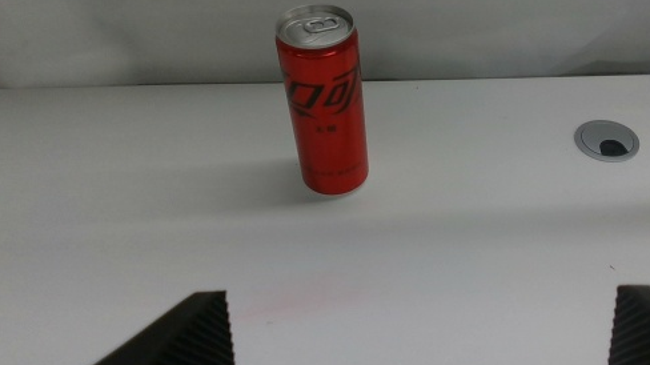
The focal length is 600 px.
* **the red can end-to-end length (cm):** 15.0
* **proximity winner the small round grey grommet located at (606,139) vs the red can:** red can
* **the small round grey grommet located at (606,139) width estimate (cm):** 5.7
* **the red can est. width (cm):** 5.4
